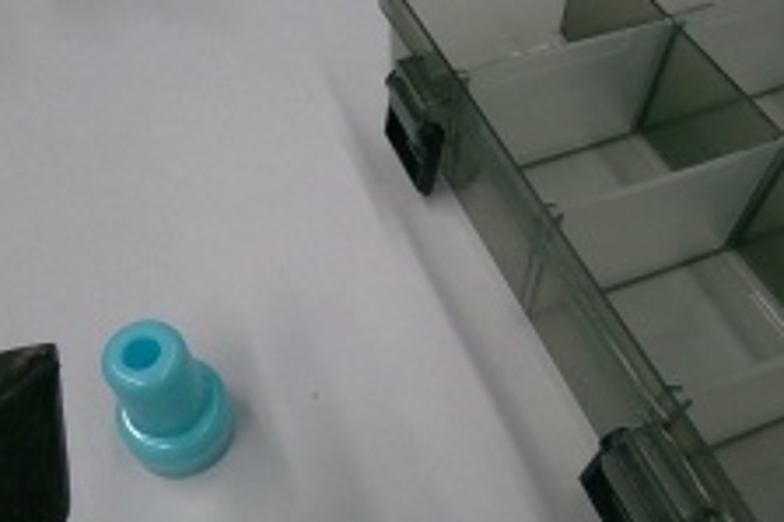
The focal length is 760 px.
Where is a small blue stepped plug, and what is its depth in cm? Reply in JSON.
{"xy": [166, 387], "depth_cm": 15.5}
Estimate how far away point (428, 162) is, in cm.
21.0
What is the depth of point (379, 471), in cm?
18.0
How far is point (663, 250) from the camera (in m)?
0.198
